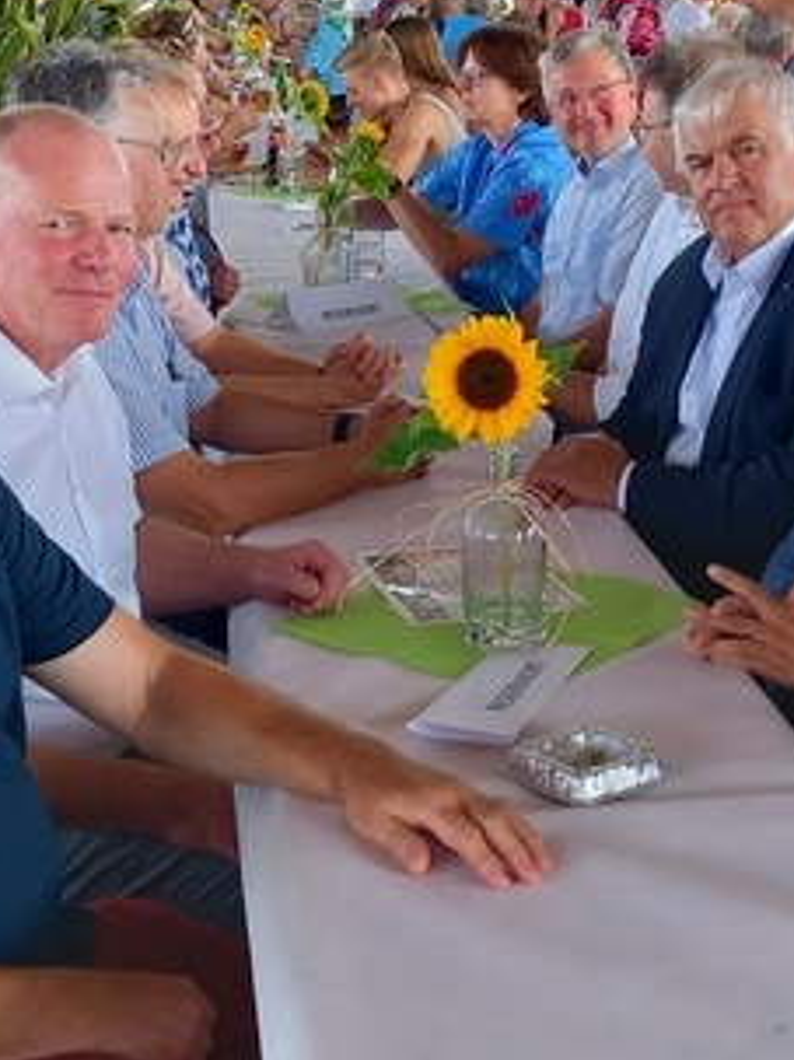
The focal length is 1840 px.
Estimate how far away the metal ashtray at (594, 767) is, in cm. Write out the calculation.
Edge pixels: (507, 775), (658, 755)
Actual size ~ 14.4 cm
Size in the image = sqrt((658 - 507)**2 + (775 - 755)**2) = 152 px
Distance from the camera = focal length * actual size / size in the image = 1840 * 14.4 / 152 = 174.3 cm
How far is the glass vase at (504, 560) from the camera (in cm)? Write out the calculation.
Edge pixels: (505, 443), (505, 651)
Actual size ~ 24.3 cm
Size in the image = 651 - 443 = 208 px
Distance from the camera = focal length * actual size / size in the image = 1840 * 24.3 / 208 = 215.0 cm
